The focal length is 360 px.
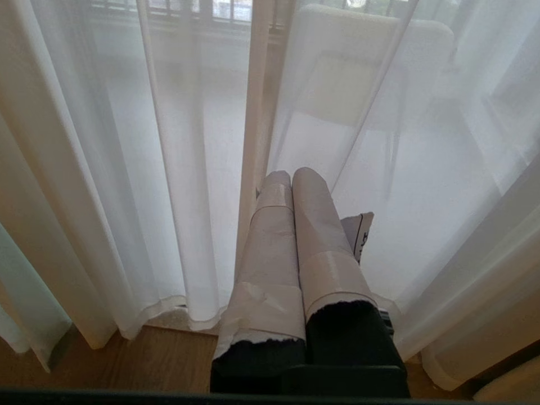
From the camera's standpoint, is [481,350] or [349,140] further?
[481,350]

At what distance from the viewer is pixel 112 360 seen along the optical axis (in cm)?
100.4

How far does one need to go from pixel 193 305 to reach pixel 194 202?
396 mm

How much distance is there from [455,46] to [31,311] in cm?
101.1

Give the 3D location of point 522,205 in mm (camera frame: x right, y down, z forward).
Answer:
(449, 5, 649)

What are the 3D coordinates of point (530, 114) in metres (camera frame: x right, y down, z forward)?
(0.414, -0.140, 0.580)

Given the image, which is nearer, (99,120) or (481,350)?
(99,120)

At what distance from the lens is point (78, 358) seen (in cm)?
99.9

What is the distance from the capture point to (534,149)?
61.1cm

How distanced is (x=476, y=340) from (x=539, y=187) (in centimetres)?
40.5

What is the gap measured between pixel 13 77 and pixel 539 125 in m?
0.78

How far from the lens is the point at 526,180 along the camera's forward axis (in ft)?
2.09

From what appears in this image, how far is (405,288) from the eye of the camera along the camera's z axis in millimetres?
963

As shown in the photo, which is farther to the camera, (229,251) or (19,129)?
(229,251)

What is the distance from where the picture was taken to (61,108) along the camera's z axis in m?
0.52

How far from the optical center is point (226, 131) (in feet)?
1.81

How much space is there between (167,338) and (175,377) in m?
0.11

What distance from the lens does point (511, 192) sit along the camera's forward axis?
665 mm

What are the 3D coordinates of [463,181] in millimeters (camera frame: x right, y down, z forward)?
(369, -39, 697)

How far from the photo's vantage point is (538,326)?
713mm

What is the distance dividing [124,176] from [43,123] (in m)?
0.16
